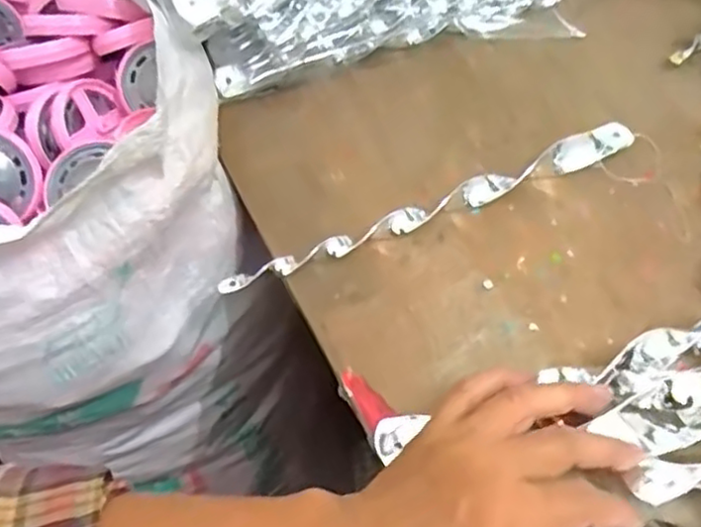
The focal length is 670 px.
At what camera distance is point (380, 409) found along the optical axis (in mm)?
373

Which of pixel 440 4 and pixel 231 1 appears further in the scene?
pixel 440 4

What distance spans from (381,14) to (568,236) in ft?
0.728

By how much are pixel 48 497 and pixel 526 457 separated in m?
0.208

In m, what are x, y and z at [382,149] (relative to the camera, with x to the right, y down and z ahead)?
(0.024, -0.084, 0.493)

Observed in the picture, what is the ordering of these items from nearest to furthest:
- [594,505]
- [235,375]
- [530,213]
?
[594,505]
[530,213]
[235,375]

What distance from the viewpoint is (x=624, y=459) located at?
317 mm

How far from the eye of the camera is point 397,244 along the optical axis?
43.3cm

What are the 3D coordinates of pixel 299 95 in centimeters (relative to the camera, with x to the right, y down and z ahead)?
(-4.0, -13.1, 52.5)

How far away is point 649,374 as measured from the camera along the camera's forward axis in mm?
348

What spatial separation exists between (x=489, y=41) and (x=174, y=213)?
29.5cm

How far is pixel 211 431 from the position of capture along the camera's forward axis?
0.618 m

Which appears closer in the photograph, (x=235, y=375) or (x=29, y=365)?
(x=29, y=365)

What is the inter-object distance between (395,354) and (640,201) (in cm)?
19.8

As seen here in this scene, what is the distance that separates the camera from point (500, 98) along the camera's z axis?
51.3 centimetres

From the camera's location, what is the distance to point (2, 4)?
0.499 metres

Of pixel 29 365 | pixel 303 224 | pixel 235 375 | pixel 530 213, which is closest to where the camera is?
pixel 29 365

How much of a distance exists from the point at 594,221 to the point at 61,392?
357 mm

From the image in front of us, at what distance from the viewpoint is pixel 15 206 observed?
16.35 inches

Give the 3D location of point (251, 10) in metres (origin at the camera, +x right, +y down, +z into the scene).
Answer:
(-0.066, -0.170, 0.453)

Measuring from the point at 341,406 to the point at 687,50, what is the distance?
18.08 inches

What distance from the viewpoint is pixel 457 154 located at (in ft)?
1.619

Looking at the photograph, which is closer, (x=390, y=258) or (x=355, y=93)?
(x=390, y=258)
